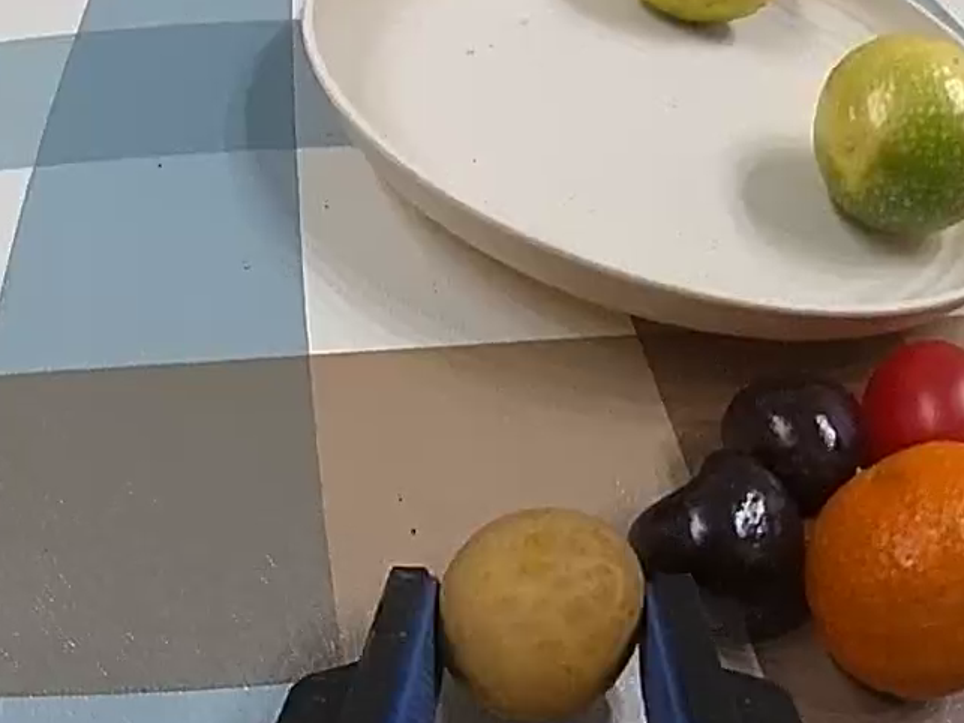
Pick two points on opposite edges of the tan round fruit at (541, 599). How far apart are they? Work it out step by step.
Real size ≈ 3.0 cm
Endpoints: (541, 507), (541, 720)
Size in the image = 720 - 507 = 213 px
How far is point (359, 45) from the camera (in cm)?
28.8
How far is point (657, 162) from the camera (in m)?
0.29
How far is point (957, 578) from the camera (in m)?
0.15
